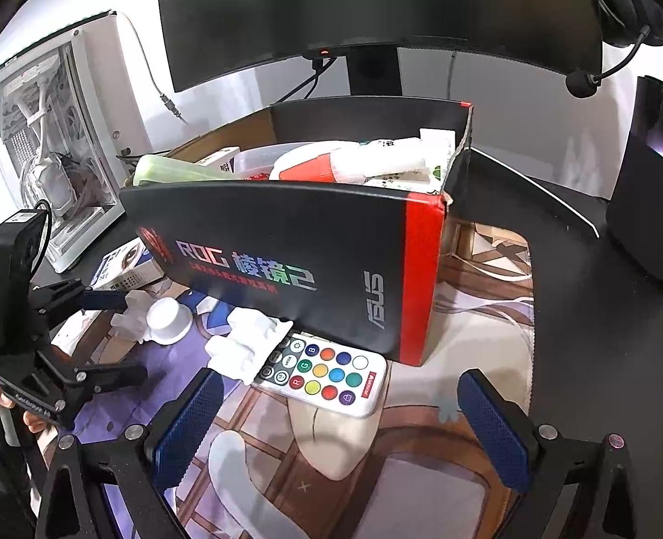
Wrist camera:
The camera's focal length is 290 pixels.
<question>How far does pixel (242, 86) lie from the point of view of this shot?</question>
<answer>Roughly 60.2 cm.</answer>
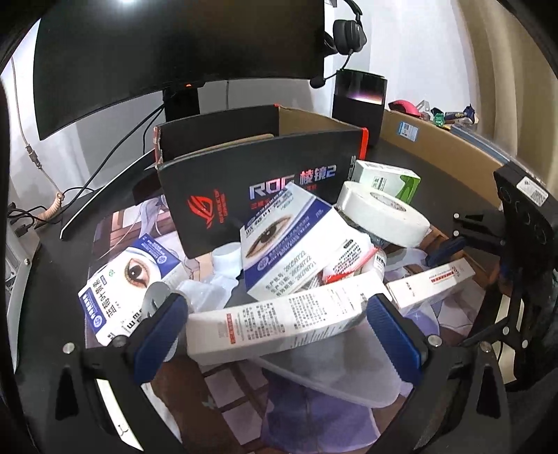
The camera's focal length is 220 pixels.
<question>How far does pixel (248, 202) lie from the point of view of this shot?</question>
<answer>Roughly 20.1 cm.</answer>
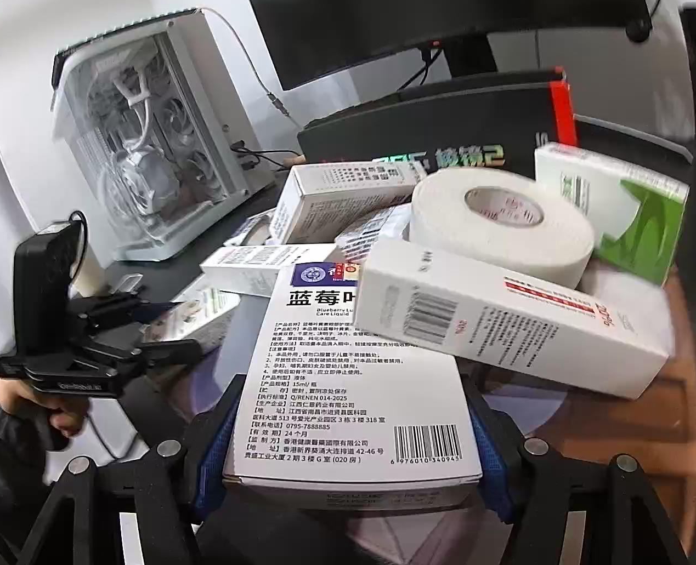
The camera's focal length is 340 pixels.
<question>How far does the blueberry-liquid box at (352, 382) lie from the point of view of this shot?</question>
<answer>Roughly 10.2 cm.</answer>
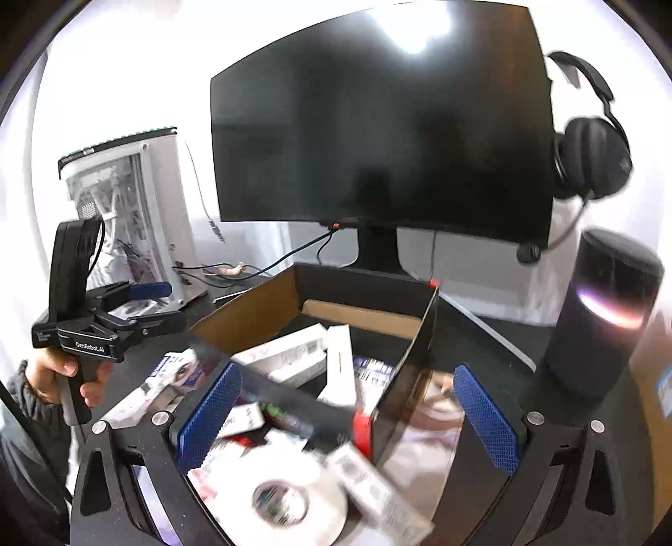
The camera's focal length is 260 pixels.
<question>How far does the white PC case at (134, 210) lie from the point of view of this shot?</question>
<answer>Roughly 42.9 cm.</answer>
